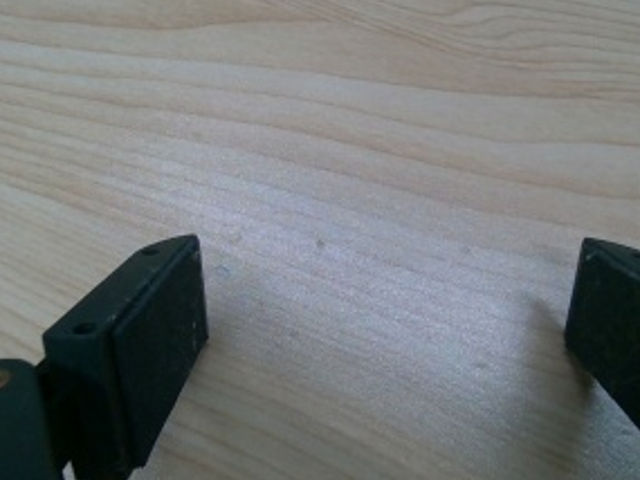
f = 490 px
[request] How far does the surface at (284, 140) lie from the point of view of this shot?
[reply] 0.127 m
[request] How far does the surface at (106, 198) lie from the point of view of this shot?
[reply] 0.121 m
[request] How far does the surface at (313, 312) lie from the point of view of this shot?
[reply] 0.104 m
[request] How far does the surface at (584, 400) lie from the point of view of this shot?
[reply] 0.093 m
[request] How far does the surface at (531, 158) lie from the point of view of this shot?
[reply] 0.121 m
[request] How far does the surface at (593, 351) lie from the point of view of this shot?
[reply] 0.081 m
